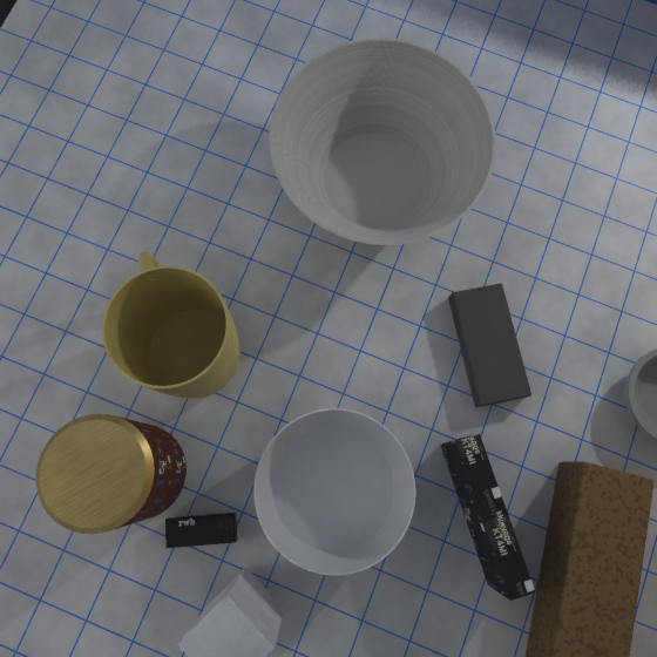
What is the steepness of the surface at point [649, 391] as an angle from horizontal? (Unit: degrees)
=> about 0 degrees
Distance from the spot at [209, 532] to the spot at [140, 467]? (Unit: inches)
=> about 4.4 inches
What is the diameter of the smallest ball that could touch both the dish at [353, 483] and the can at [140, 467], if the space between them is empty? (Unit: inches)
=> about 2.3 inches
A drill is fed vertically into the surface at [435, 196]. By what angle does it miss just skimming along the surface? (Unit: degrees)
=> about 30 degrees
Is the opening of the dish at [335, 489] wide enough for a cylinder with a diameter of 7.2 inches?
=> no
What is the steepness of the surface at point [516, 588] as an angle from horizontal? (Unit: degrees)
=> about 0 degrees
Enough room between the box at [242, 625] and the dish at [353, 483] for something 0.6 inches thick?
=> yes
